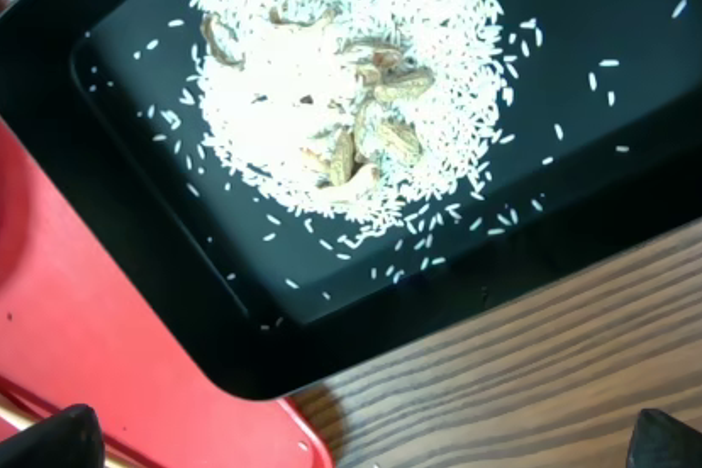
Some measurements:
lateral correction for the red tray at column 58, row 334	Left by 17 cm.
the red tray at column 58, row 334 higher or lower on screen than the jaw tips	Higher.
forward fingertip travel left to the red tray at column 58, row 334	18 cm.
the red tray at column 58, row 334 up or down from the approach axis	Down.
